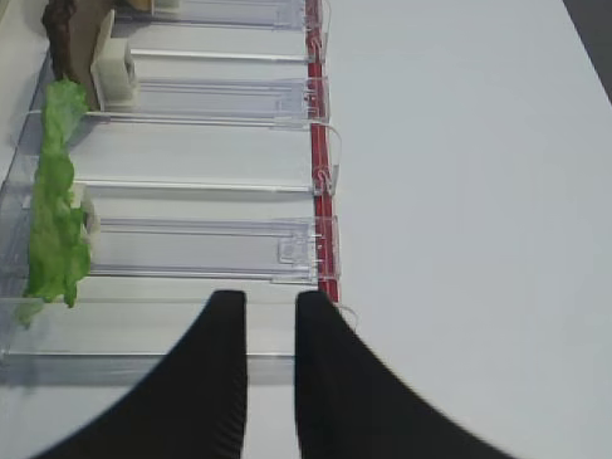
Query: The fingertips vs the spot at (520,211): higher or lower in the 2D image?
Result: lower
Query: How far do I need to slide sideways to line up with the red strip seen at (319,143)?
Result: 3.1cm to the right
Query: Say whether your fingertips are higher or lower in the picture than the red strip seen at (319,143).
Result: lower
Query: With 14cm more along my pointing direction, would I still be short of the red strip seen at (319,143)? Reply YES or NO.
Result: YES
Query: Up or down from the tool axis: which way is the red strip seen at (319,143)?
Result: down
